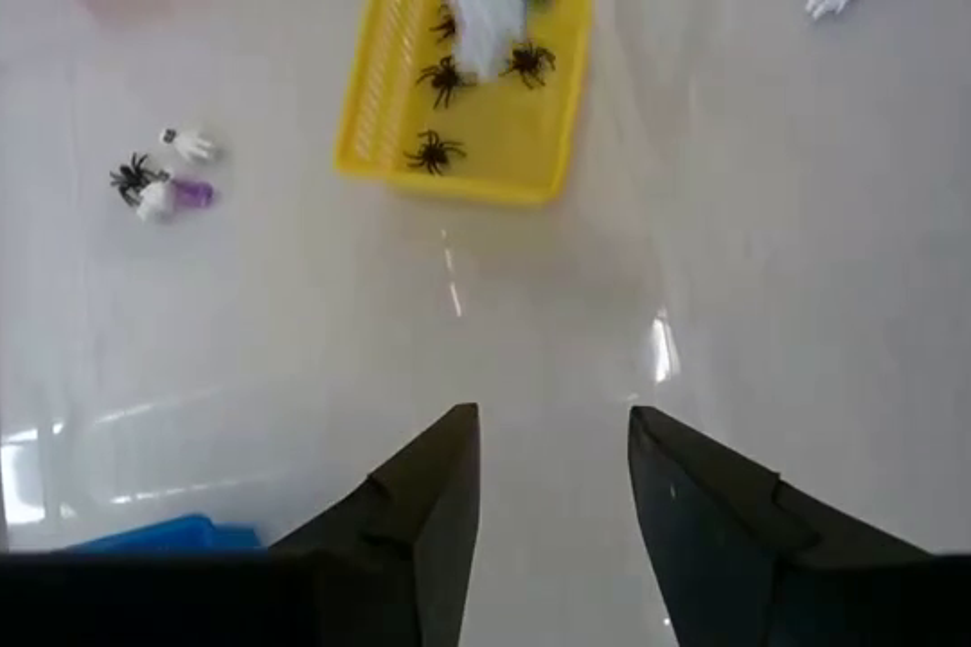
Which side of the gripper, from the camera's view, would a correct description put the black toy spider @ (432, 159) on, right or left? -> left
Assuming x increases rightward, does the blue basket @ (187, 532) have a smaller x-coordinate than the image's centre pixel? -> yes
If this photo were placed immediately to the left of another photo, would the small black spider @ (135, 177) be closer to the join than to this photo's outer edge? -> no
Suppose the camera were aimed squarely at the black toy spider @ (432, 159). Which way, right or left, should it pan to center the small black spider @ (135, 177)? -> left
